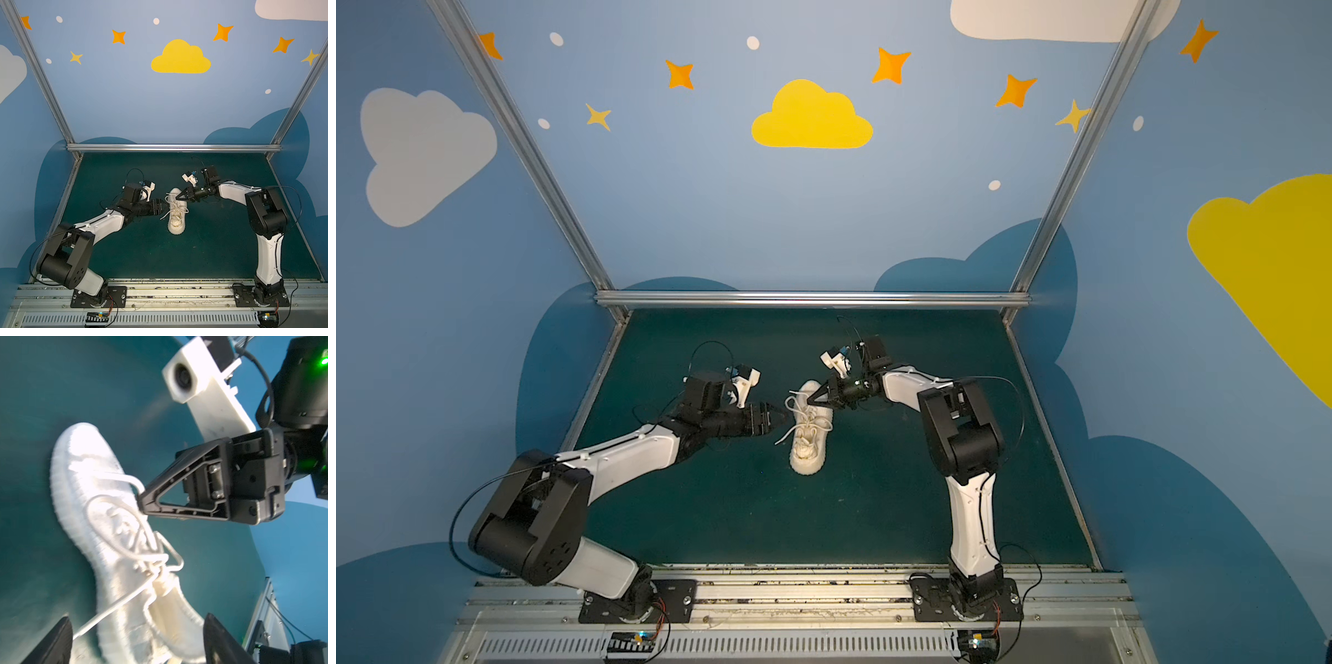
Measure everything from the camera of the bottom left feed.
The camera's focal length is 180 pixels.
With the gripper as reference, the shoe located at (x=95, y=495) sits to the left.
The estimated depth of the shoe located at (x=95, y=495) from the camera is 0.174 m.
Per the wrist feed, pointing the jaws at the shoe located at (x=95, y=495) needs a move up.
